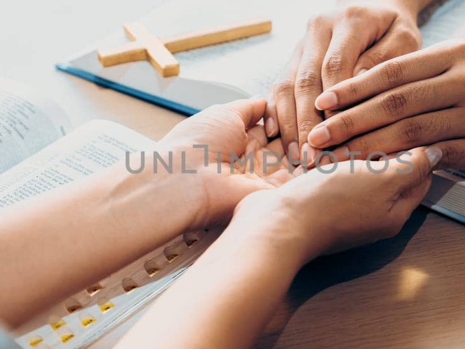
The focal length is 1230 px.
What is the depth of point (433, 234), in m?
0.693
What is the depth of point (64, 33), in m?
0.925
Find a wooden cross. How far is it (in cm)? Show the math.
Pixel: (175, 44)
Edges: (97, 56), (270, 28)
Span in the image = √((270 − 97)² + (56 − 28)²) = 175 px
Actual span ≈ 12.0 cm
Distance from the camera = focal length × actual span ÷ span in the image = 1230 × 12.0 ÷ 175 = 84.3 cm
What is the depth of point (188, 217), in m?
0.689
